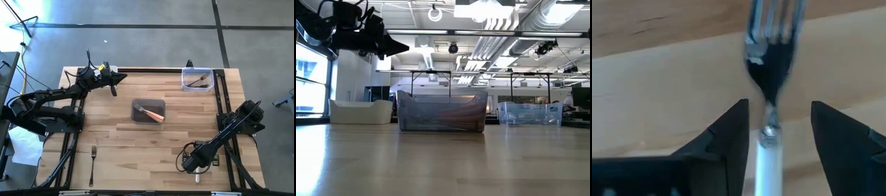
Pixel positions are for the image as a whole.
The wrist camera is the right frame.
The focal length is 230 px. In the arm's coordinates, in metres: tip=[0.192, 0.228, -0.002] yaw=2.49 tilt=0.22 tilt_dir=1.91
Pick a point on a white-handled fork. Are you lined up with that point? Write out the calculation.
White-handled fork: at (771, 84)
Going straight down, the gripper lands at: (784, 102)
Offset right in the image ≈ -0.008 m
Offset up in the image ≈ 0.013 m
Image right, in the arm's axes = (cos(yaw), sin(yaw)) = (cos(2.49), sin(2.49)) = (-0.795, 0.606)
Image up, in the arm's axes = (-sin(yaw), cos(yaw)) = (-0.606, -0.795)
Move = offset right × image right + offset up × image up = -0.008 × (-0.795, 0.606) + 0.013 × (-0.606, -0.795) = (-0.002, -0.015) m
Goal = tip + move = (0.192, 0.228) + (-0.002, -0.015) = (0.190, 0.213) m
Distance to move = √((-0.002)² + (-0.015)²) = 0.015 m
Lined up (within 0.02 m)? 0.015 < 0.02, so yes
